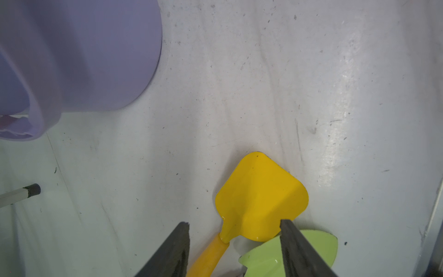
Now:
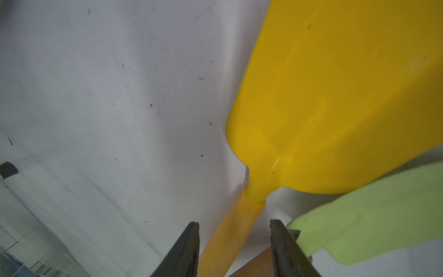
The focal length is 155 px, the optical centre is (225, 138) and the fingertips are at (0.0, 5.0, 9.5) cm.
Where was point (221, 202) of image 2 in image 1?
[202, 242]
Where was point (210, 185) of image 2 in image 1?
[197, 229]
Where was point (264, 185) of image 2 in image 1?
[230, 232]
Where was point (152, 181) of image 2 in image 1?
[157, 219]
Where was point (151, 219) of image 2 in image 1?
[141, 252]
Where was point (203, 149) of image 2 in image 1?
[199, 204]
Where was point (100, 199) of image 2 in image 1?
[104, 229]
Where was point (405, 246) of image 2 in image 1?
out of view
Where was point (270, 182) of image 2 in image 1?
[233, 230]
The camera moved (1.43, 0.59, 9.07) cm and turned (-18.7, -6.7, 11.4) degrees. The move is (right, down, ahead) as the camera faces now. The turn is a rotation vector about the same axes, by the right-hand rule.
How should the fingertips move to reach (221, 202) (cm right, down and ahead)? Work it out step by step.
Match in image 1: (202, 242)
Lens distortion: small, but non-square pixels can throw off triangulation
Depth ~ 11.8 cm
Right of the camera ~ -0.3 cm
Down from the camera ~ 4.6 cm
From the fingertips = (right, down, depth) - fingertips = (-0.3, 4.6, 11.8) - (0.0, 5.0, 9.5) = (-0.3, -0.4, 2.3) cm
Would closing now pinch that exact spot? no
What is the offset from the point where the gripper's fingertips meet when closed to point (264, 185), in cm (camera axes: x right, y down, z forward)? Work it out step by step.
Match in image 1: (230, 232)
Lens distortion: small, but non-square pixels can throw off triangulation
Depth ~ 8.5 cm
Right of the camera ~ 2.2 cm
Down from the camera ~ 2.4 cm
From the fingertips = (right, down, depth) - fingertips = (2.2, 2.4, 8.5) - (0.0, 5.0, 9.5) = (2.2, -2.6, -1.0) cm
Would closing now pinch that exact spot? no
